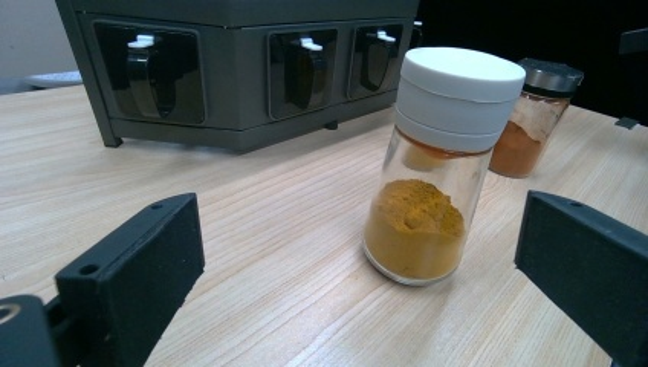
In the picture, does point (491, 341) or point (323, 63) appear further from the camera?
point (323, 63)

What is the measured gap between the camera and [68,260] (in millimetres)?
220

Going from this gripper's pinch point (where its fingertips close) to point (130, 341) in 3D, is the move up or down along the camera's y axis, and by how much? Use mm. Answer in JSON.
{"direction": "down", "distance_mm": 23}

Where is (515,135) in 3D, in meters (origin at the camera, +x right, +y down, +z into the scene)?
(0.190, -0.049, 0.328)

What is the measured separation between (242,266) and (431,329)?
5.13 inches

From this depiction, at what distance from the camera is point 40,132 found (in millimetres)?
365

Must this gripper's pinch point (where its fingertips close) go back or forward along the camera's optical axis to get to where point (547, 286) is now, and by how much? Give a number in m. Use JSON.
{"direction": "back", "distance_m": 0.027}

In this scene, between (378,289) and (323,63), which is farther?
(323,63)

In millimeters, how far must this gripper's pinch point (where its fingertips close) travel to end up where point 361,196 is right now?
203

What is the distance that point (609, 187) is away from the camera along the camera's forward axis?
0.349m

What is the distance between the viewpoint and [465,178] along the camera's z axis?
18.3 cm

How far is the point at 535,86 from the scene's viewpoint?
30.0 centimetres

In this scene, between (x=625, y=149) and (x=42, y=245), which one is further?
(x=625, y=149)

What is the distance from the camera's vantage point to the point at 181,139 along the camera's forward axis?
338 millimetres

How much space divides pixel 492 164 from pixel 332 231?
7.99 inches

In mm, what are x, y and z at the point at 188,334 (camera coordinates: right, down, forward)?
(-76, 84, 186)

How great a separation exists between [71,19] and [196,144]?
143 millimetres

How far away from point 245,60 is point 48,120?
0.911ft

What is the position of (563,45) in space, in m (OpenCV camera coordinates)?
(0.560, -0.327, 0.773)

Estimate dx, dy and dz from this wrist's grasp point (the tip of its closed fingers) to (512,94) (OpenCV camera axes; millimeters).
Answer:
(79, -50, 43)

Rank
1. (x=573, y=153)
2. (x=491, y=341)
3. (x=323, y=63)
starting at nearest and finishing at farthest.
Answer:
(x=491, y=341), (x=323, y=63), (x=573, y=153)

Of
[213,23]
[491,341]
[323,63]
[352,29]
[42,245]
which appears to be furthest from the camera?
[352,29]

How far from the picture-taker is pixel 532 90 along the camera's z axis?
30.2cm

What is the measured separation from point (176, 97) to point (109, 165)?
9.7cm

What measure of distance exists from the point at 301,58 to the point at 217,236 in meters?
0.178

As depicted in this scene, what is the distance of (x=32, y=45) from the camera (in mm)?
1350

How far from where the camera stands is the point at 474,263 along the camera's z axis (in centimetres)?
25.2
